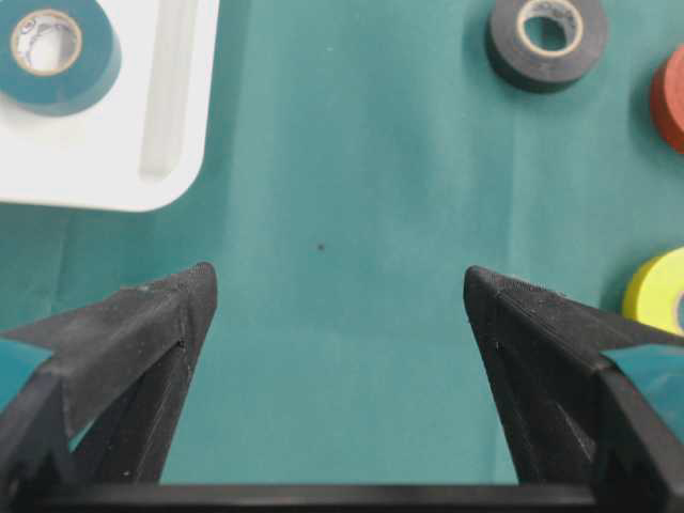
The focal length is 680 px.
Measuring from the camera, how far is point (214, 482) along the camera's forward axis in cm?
35.6

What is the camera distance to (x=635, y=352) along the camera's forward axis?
0.101 meters

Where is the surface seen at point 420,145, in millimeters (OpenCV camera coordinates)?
(51, -60, 386)

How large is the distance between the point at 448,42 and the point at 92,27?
200 mm

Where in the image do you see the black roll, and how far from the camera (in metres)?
[548,42], 0.399 metres

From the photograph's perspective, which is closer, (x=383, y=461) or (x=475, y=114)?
(x=383, y=461)

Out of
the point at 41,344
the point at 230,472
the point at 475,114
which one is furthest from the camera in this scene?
the point at 475,114

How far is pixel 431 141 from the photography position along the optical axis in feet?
1.269

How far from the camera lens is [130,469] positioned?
124mm

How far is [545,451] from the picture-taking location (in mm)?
125

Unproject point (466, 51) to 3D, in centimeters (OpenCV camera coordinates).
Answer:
(7.9, -11.6, 39.5)

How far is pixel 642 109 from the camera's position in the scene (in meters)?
0.394

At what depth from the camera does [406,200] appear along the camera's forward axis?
0.382 m

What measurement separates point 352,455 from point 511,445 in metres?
0.238

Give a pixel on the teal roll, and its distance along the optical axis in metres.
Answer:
(59,52), 0.380 metres

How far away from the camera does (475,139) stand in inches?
15.28

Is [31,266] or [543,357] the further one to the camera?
[31,266]

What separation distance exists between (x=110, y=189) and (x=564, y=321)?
0.268 m
